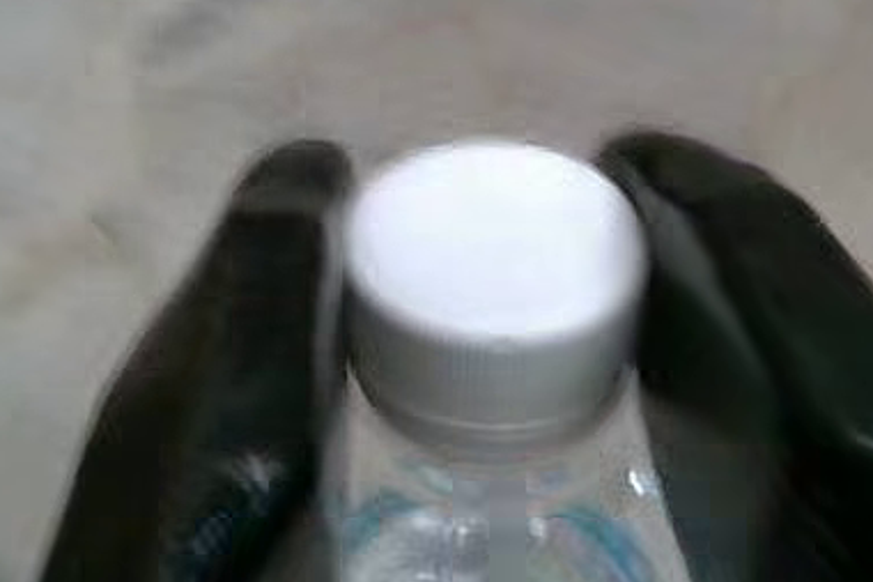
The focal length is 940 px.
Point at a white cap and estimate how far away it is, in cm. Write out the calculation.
Location: (497, 242)
Edge pixels: (496, 141), (496, 454)
Size in the image = 454 − 141 = 313 px
True size ≈ 2.9 cm
Distance = focal length × true size / size in the image = 940 × 2.9 / 313 = 8.7 cm
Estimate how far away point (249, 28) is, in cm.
89.5
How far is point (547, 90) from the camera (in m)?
0.84
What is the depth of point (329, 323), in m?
0.07
